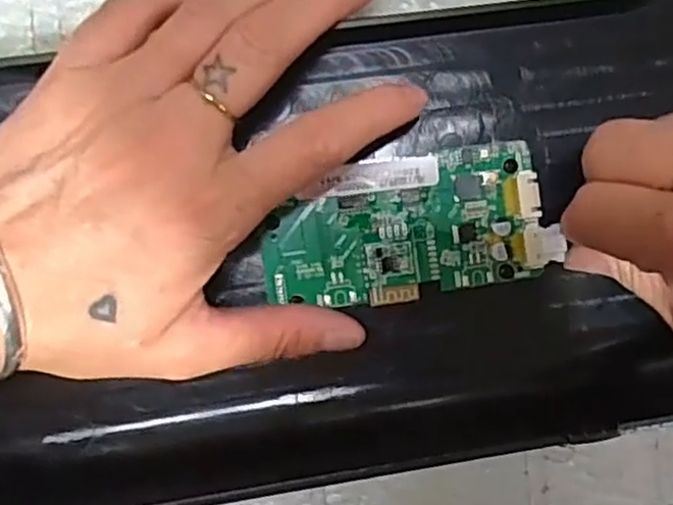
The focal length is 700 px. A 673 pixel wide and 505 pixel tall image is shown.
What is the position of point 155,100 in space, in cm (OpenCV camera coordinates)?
(-5.2, -4.4, 20.9)

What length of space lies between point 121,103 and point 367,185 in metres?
0.08

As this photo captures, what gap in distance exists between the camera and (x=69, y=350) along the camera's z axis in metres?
0.21

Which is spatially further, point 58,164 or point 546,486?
point 546,486

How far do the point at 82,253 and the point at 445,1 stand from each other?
14.5cm

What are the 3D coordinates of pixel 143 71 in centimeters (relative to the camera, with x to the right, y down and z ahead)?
(-5.5, -5.3, 21.0)

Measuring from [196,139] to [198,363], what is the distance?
0.223ft

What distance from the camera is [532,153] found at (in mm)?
235

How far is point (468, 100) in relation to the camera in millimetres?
240

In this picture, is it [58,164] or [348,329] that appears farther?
[348,329]

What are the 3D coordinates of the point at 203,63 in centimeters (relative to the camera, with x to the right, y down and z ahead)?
(-3.8, -5.5, 20.8)

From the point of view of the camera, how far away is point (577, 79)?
24.0 centimetres

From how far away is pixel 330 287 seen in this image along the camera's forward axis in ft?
0.78

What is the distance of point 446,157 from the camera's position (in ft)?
0.78

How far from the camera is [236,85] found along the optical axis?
0.21 m

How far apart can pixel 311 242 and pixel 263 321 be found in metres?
0.03

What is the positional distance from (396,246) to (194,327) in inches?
2.76

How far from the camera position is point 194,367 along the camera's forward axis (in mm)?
222

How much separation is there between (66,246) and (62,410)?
70 mm

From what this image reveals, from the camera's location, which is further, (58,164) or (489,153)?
(489,153)

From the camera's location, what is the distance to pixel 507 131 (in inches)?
9.33
